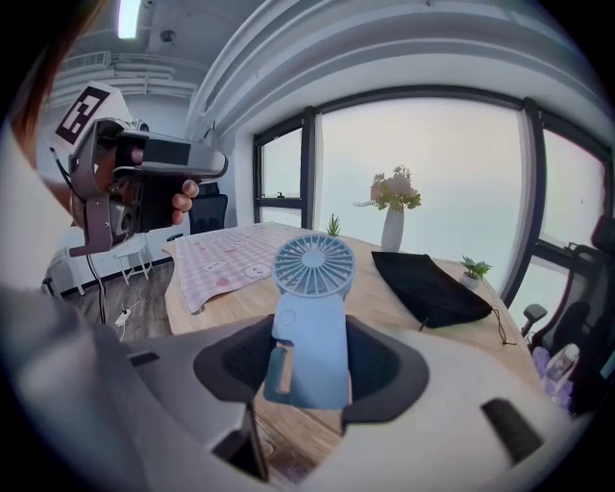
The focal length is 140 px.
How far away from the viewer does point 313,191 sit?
1.292 m

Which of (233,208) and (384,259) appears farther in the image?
(233,208)

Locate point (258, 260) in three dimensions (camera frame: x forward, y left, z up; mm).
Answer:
(477, 178, -51)

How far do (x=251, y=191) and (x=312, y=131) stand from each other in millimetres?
1118

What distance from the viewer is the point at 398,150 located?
799mm

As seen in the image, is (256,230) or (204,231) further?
(204,231)

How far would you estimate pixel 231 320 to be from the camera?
0.233m

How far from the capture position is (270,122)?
1.285m

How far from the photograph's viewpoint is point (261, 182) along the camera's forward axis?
1797 mm

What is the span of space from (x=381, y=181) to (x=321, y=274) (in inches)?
19.86

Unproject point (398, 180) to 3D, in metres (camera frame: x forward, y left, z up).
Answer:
(0.393, -0.276, 0.207)

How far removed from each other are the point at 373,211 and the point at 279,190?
1114 mm

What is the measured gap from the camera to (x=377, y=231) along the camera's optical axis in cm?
105.0

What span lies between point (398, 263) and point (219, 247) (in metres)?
0.717

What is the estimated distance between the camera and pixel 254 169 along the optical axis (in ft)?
5.681

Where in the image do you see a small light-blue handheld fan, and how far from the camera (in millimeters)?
[312, 318], 87 millimeters

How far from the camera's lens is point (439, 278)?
14.09 inches

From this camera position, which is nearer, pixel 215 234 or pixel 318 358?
pixel 318 358
